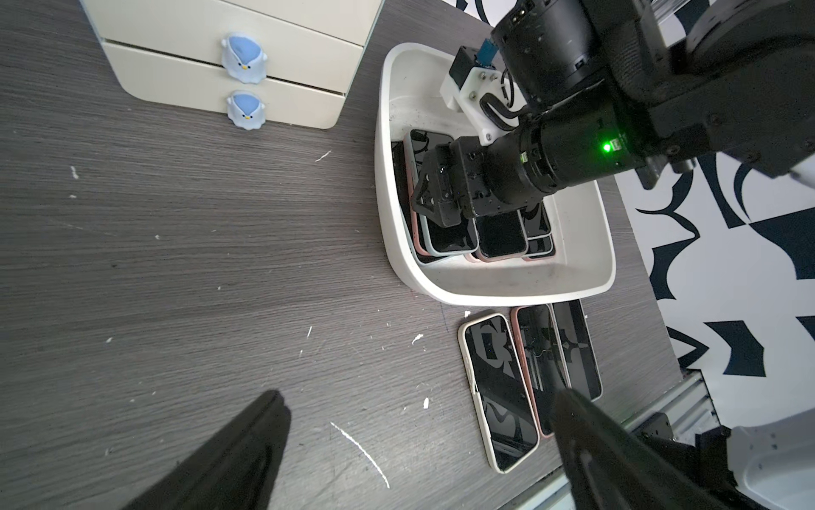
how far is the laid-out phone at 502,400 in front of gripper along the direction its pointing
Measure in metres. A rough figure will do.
about 0.16 metres

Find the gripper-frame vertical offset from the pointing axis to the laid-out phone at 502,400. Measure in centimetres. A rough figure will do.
down: 21 centimetres

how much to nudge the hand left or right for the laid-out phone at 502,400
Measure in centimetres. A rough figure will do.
right: 10 centimetres

